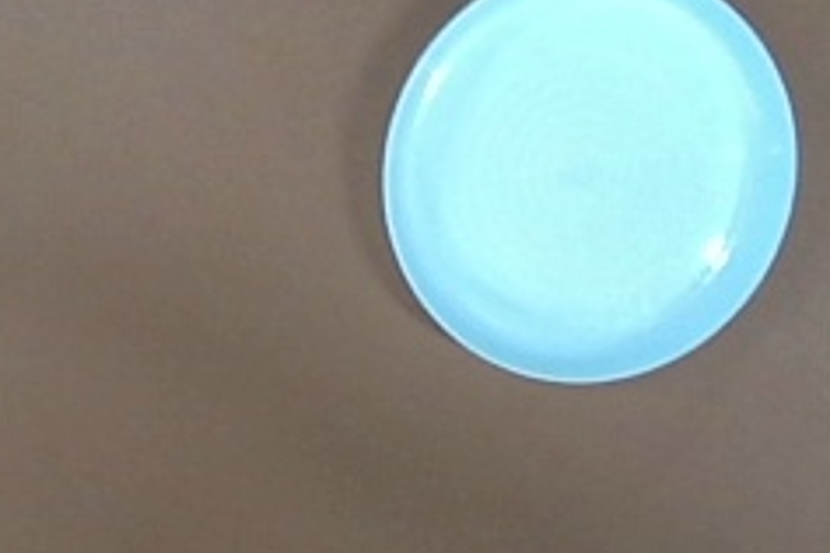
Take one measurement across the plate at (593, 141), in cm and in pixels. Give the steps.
True size ~ 18.4 cm
Edge pixels: (412, 81), (772, 261)
Apparent size = sqrt((772 - 412)**2 + (261 - 81)**2) = 402 px
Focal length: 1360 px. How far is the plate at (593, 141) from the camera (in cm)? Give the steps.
Depth = focal length * true size / apparent size = 1360 * 18.4 / 402 = 62.2 cm
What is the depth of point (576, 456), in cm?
64.6
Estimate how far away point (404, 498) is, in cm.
64.2
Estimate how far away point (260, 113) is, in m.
0.597
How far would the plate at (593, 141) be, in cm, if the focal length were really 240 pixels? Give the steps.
Depth = focal length * true size / apparent size = 240 * 18.4 / 402 = 11.0 cm
